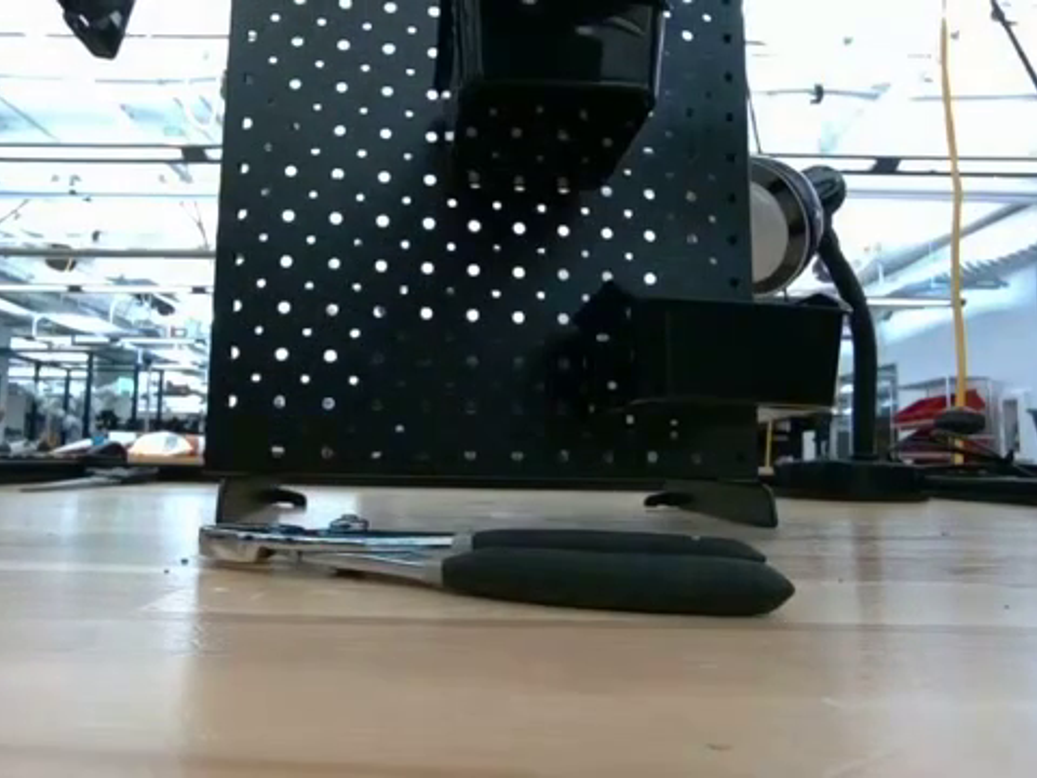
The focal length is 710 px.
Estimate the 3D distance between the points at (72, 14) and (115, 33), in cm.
3.6
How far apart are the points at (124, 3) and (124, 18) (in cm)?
1.3
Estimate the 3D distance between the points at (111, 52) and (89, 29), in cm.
2.4
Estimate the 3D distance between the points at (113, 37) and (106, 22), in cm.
1.1
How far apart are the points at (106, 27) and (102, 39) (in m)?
0.03
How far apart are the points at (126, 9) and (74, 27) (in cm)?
4.4
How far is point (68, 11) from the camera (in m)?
0.46
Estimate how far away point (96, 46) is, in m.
0.47
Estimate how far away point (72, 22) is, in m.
0.45
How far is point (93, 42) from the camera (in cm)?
47.0
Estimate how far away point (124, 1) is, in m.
0.49
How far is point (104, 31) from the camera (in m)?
0.49
